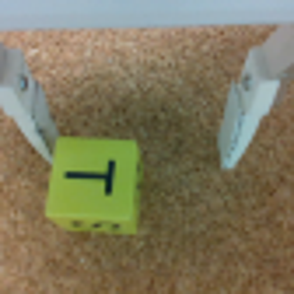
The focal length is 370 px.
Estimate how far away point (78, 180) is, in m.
0.149
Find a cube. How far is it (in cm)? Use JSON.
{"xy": [92, 187], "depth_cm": 14.8}
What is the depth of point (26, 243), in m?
0.173
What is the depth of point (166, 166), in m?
0.185
